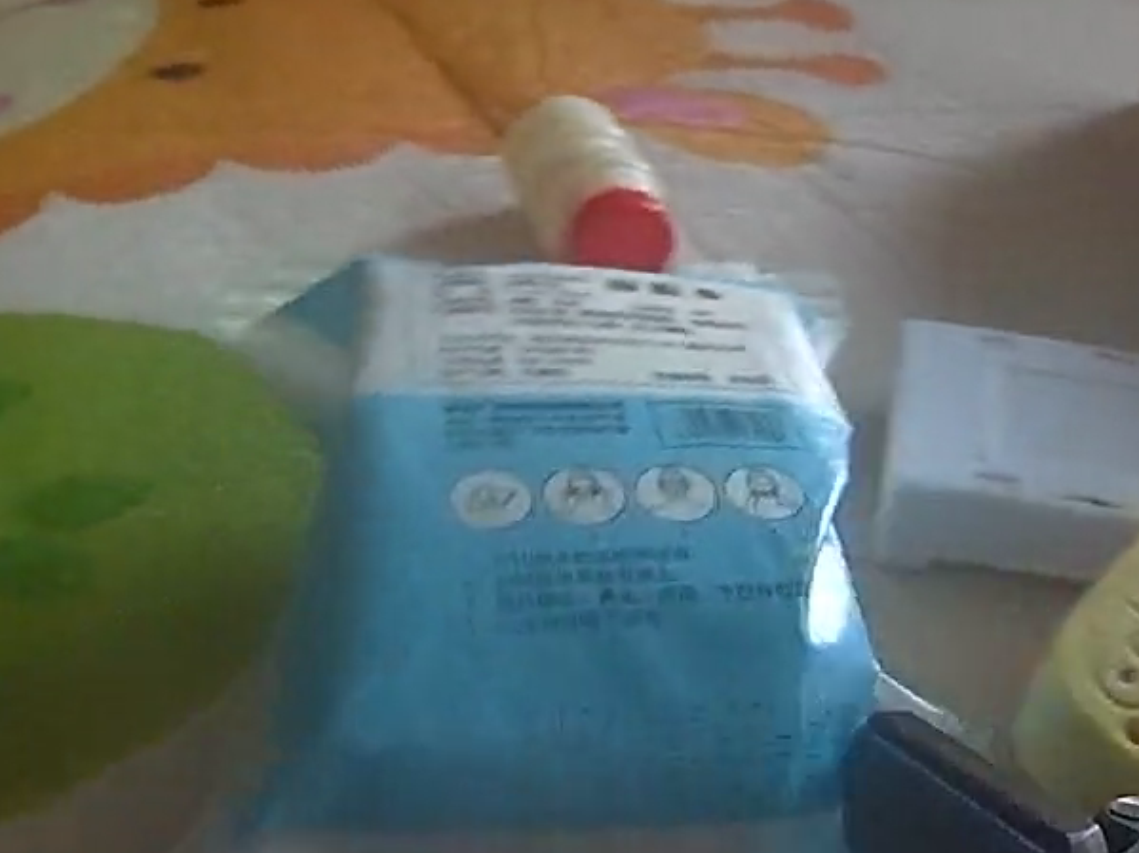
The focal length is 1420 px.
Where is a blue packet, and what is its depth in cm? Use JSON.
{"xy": [575, 669], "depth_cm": 13.5}
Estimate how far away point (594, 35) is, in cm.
39.8
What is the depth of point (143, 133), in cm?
34.7
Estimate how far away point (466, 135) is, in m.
0.340
